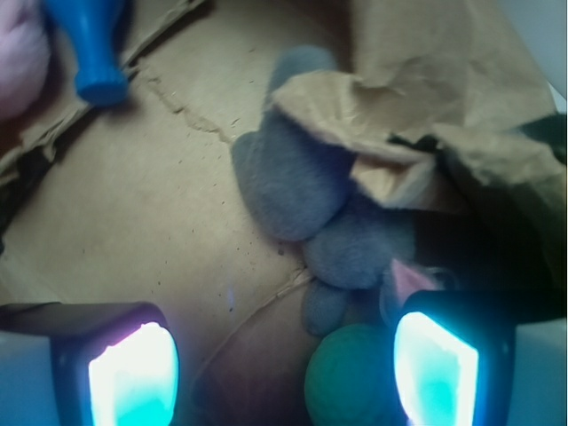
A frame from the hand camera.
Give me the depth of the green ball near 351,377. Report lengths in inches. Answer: Maybe 3 in.
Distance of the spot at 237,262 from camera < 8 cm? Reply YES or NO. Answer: NO
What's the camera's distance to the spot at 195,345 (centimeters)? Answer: 11 cm from the camera.
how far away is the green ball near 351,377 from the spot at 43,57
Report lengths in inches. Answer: Looks like 6 in.
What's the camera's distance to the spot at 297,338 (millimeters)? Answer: Close to 112 mm.
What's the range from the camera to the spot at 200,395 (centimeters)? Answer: 11 cm from the camera.
